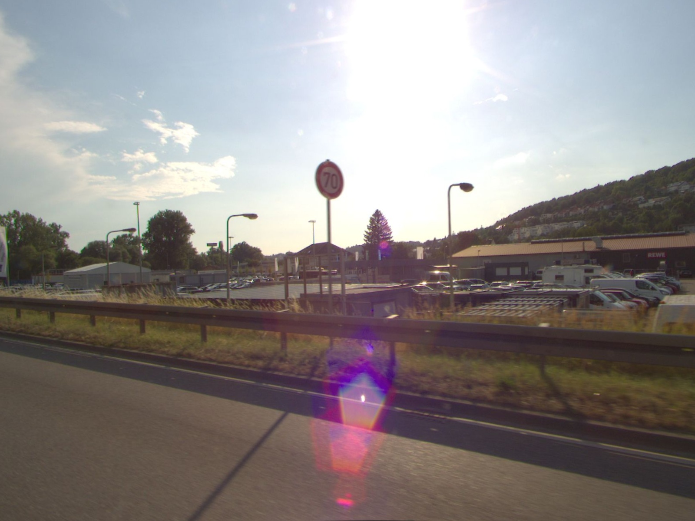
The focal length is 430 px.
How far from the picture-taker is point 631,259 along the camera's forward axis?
248 ft

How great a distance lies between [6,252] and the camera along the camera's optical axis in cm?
3678

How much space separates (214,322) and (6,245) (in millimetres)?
38796

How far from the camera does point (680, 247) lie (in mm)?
71478

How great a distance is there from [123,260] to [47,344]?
75267 millimetres

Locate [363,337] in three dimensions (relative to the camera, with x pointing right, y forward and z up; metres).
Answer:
(0.23, 5.76, -1.00)

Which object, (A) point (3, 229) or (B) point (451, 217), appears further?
(A) point (3, 229)

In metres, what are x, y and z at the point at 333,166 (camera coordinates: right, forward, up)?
(-0.22, 7.22, 1.52)

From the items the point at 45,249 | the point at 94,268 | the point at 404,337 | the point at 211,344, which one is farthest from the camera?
the point at 94,268

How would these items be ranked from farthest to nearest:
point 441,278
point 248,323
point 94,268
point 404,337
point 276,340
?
point 94,268 → point 441,278 → point 276,340 → point 248,323 → point 404,337

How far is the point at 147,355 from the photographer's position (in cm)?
758

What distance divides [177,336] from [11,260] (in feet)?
123

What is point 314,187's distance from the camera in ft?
23.2

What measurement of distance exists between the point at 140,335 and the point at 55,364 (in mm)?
1673

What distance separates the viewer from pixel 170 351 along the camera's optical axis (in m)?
7.40

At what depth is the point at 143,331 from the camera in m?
9.32

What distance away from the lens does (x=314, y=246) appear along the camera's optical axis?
63.7m

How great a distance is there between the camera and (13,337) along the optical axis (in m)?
10.3

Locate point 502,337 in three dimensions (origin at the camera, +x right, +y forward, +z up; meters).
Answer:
(1.79, 4.79, -0.85)

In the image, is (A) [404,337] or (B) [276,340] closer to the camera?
(A) [404,337]

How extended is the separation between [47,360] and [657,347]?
897 centimetres

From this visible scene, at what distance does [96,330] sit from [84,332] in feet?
1.00

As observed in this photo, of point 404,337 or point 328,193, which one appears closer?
point 404,337
